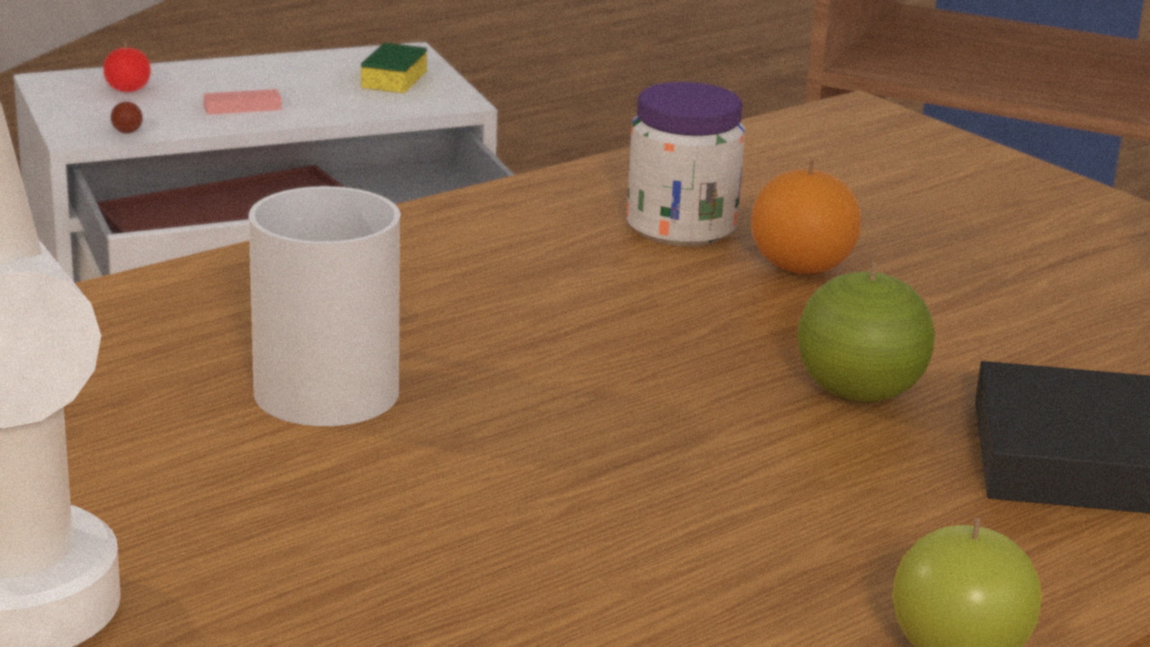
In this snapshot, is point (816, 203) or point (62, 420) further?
point (816, 203)

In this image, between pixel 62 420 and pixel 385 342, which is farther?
pixel 385 342

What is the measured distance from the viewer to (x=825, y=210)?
1.33 meters

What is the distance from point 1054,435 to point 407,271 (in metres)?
0.44

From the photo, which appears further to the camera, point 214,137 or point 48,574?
point 214,137

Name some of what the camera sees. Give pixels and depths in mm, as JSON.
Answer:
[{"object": "jar", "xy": [685, 163], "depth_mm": 1373}]

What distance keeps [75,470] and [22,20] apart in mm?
3336

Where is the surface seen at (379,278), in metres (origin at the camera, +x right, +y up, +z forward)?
(-0.107, 0.025, 1.131)

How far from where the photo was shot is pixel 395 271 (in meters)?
1.15

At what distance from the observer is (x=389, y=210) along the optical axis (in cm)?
116.0

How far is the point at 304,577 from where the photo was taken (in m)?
1.01

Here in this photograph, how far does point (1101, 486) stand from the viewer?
43.20 inches

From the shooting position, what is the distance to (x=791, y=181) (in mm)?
1344

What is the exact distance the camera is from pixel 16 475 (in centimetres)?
91.6

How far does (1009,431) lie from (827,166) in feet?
1.55

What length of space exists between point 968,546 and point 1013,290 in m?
0.45

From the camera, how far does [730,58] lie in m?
4.49

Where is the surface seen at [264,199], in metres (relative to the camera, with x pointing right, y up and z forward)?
(-0.173, 0.069, 1.157)
